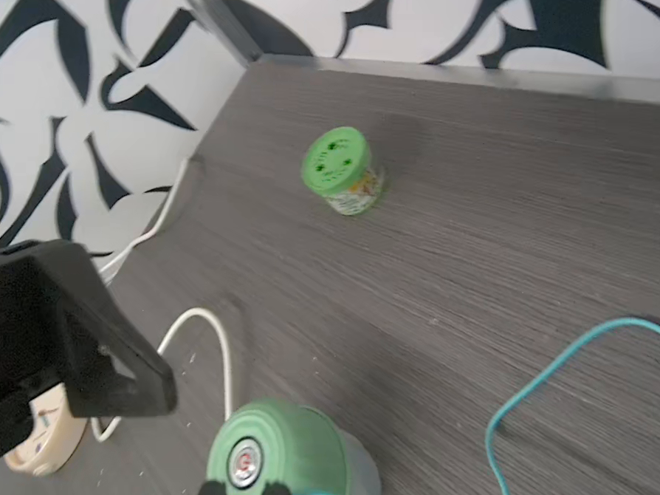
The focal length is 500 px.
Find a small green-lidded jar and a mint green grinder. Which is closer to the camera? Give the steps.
Small green-lidded jar: at (345, 176), depth ≈ 45.6 cm
Mint green grinder: at (276, 444), depth ≈ 30.0 cm
Depths: 30.0 < 45.6
Answer: mint green grinder
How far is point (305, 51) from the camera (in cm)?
71.0
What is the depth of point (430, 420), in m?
0.363
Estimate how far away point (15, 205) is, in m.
0.691
